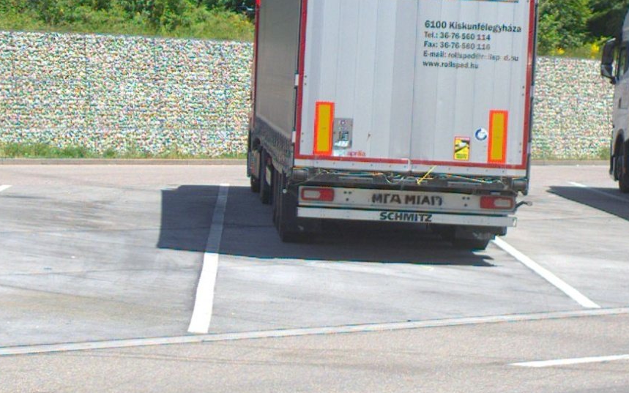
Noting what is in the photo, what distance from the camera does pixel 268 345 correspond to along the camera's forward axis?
59.7 ft

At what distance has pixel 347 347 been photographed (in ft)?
58.6

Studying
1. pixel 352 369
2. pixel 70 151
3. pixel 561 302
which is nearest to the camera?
pixel 352 369

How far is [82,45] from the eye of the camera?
5264cm

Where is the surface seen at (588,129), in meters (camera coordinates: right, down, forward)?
(7.03, -1.72, 64.68)

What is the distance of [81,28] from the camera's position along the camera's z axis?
54.3m

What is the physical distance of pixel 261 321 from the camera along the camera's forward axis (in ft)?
66.3

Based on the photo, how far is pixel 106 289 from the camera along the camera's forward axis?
22.4 m

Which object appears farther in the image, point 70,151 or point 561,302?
point 70,151

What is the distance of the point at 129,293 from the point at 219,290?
3.24 feet

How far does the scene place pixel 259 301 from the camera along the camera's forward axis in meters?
21.7

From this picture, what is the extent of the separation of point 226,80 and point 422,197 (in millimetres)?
28739

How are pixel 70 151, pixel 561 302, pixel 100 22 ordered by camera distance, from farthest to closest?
pixel 100 22
pixel 70 151
pixel 561 302

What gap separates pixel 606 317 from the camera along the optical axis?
21.4 metres

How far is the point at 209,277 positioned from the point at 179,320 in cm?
378

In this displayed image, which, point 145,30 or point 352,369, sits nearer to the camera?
point 352,369

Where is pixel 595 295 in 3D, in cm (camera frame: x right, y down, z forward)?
(265, 93, 2378)

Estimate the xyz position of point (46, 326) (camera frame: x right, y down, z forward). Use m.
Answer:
(-2.03, 0.98, 18.96)

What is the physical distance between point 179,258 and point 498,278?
3291 mm

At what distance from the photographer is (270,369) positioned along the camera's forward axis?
15.9 m

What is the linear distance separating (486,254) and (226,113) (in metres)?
28.4

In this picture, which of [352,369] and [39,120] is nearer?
[352,369]

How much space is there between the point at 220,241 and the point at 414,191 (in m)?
2.89
